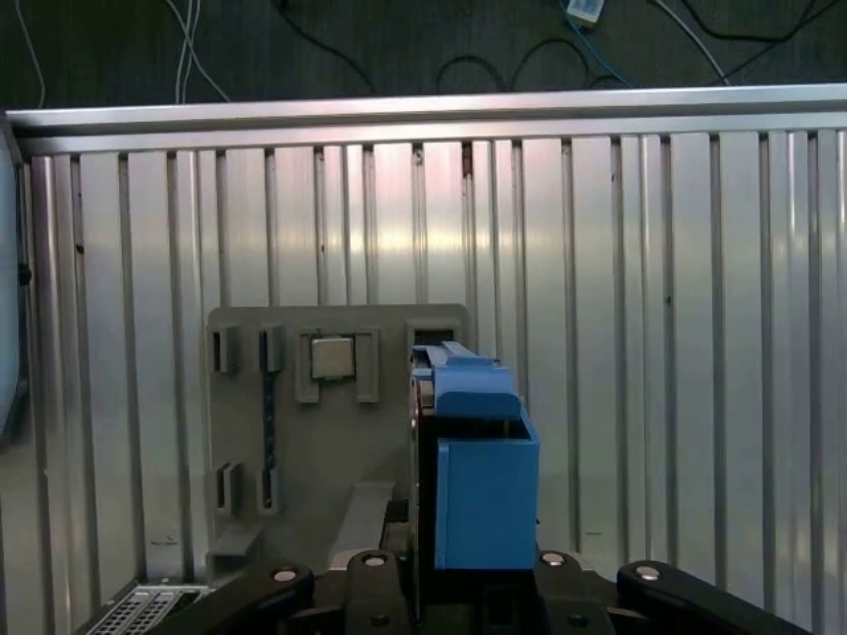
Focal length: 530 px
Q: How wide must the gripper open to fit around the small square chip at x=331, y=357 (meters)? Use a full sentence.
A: Measured across, the small square chip at x=331, y=357 comes to 0.03 m.
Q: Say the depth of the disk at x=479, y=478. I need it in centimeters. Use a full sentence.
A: The disk at x=479, y=478 has a depth from the camera of 10 cm.
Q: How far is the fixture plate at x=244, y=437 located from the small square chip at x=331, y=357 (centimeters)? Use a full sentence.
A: distance from the fixture plate at x=244, y=437 to the small square chip at x=331, y=357 is roughly 10 cm
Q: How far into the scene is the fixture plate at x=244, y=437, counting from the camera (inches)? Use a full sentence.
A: The fixture plate at x=244, y=437 has a depth from the camera of 16 in.
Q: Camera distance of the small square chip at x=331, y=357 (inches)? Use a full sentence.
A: The small square chip at x=331, y=357 lies at roughly 16 in from the camera.
